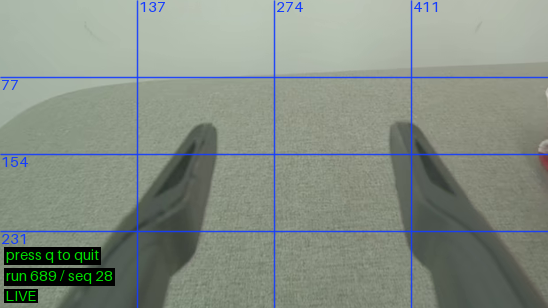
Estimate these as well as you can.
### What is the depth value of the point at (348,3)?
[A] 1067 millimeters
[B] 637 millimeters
B

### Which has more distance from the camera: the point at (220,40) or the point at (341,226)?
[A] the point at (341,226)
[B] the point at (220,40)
B

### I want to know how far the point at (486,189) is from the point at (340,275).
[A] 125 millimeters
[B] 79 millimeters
A

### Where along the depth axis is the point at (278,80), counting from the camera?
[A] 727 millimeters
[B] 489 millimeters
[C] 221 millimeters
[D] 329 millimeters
B

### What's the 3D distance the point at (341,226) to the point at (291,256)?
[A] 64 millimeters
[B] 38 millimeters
B

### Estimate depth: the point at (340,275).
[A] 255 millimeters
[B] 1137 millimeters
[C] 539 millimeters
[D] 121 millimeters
A

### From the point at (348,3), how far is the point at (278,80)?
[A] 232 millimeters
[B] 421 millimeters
A

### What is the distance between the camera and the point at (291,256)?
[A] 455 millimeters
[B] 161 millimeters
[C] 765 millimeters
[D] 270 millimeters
D

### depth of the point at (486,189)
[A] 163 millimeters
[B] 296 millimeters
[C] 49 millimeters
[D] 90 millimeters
B

